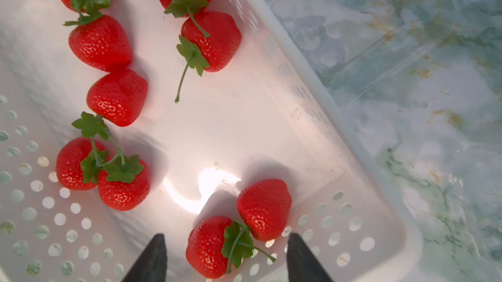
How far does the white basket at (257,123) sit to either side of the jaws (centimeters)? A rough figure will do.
3 right

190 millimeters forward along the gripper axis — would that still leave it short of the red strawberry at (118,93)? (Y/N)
N

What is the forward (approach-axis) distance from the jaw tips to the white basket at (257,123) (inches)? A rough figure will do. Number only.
5

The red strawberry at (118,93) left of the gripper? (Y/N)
Y

